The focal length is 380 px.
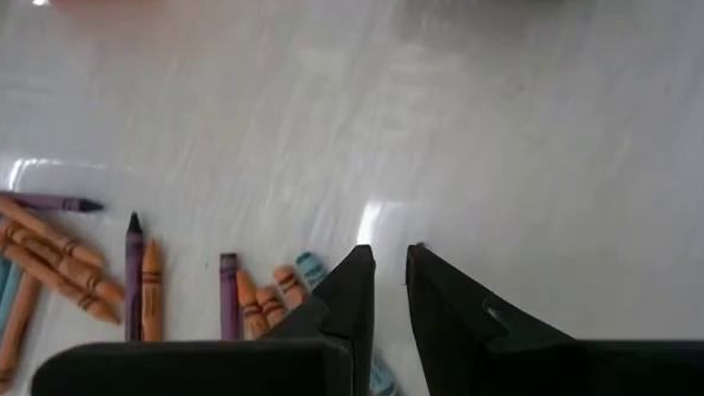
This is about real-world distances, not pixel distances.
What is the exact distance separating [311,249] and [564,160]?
0.122 m

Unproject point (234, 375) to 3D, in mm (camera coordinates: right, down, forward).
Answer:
(-11, 17, 36)

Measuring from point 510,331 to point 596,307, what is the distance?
12.1 cm

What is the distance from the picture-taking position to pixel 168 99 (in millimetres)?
227

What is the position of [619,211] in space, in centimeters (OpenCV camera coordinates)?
(11.2, 0.6, 15.8)

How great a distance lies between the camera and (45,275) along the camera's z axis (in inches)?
8.08

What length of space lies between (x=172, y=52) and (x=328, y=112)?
113 mm

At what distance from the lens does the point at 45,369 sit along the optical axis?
3.6 centimetres

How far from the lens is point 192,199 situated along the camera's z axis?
209mm

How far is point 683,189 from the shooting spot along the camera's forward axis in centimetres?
15.4

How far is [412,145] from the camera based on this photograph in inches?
7.30

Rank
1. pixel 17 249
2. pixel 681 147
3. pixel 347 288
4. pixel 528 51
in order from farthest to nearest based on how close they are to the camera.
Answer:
pixel 17 249 → pixel 528 51 → pixel 681 147 → pixel 347 288

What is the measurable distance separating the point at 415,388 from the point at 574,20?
184mm

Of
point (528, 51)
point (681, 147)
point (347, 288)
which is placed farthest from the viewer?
point (528, 51)

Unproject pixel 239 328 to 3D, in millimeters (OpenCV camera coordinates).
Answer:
(-55, 64, 186)

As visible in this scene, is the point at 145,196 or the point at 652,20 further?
the point at 145,196

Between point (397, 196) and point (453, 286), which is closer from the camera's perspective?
point (453, 286)

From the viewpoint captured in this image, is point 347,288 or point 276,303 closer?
point 347,288

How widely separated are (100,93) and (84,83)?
0.69 inches

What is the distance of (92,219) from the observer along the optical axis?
222 millimetres

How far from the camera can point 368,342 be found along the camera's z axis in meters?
0.082

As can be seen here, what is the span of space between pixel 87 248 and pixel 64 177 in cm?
5.3

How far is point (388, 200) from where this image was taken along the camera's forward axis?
0.183 m
